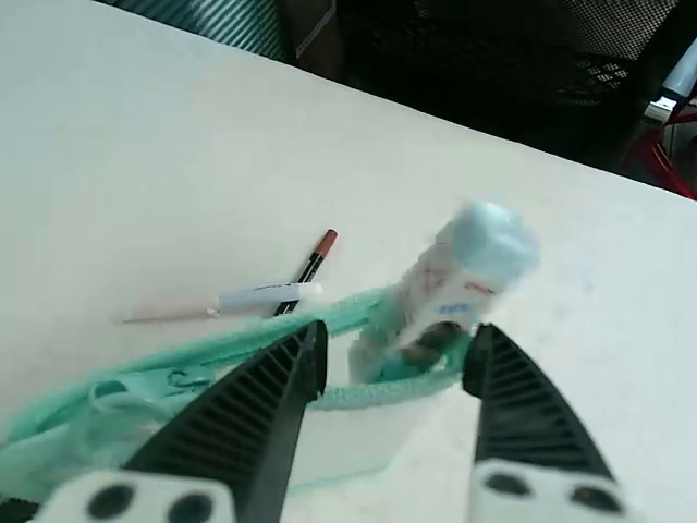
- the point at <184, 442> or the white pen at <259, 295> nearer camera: The point at <184, 442>
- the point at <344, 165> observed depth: 16 in
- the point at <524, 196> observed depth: 16 in
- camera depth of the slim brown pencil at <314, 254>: 15 in
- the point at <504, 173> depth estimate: 16 in
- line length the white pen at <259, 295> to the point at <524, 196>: 9 in
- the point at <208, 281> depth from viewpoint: 15 in
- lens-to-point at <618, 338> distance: 14 in
